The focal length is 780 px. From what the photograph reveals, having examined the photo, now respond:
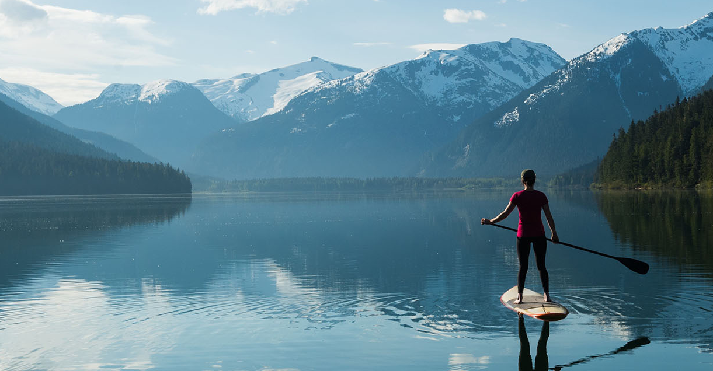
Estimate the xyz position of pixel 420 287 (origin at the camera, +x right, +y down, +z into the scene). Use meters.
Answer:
(2.40, 3.84, 29.11)

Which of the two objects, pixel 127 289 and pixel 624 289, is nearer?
pixel 624 289

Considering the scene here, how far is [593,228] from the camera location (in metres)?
59.2

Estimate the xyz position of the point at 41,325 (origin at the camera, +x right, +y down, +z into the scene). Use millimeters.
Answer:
(-9129, 4098, 23831)

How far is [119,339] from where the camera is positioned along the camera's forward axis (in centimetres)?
2108

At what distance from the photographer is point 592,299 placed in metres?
24.4

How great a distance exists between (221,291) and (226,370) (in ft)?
45.4

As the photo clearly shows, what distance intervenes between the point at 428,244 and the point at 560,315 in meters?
31.1

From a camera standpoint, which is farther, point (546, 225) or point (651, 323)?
point (546, 225)

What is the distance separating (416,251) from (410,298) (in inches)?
780

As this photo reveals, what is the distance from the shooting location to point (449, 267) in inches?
1419

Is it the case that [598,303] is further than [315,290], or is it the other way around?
[315,290]

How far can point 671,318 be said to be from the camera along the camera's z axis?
808 inches

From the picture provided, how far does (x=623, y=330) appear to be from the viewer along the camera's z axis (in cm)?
1920

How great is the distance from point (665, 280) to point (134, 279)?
22.5 meters

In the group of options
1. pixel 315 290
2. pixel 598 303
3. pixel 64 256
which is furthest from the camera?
pixel 64 256

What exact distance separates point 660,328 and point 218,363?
1087 centimetres

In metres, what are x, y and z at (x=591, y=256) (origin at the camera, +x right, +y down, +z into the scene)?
(11.79, 3.58, 38.31)

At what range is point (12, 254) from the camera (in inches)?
1948

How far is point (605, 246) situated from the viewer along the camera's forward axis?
142 ft

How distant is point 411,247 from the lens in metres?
49.3

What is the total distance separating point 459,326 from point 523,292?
3009mm

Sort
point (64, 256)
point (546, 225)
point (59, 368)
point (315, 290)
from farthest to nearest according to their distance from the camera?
point (546, 225) → point (64, 256) → point (315, 290) → point (59, 368)
